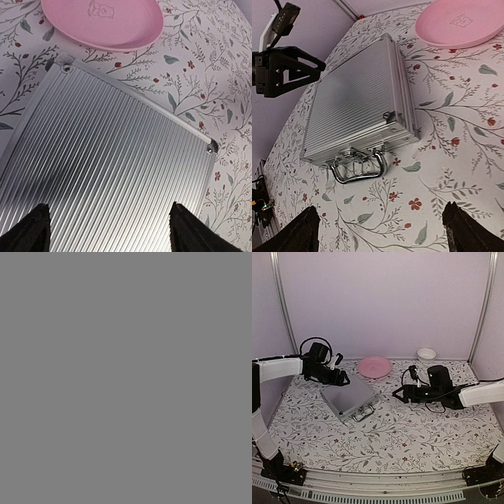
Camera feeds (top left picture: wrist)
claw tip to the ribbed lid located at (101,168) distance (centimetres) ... 5.3
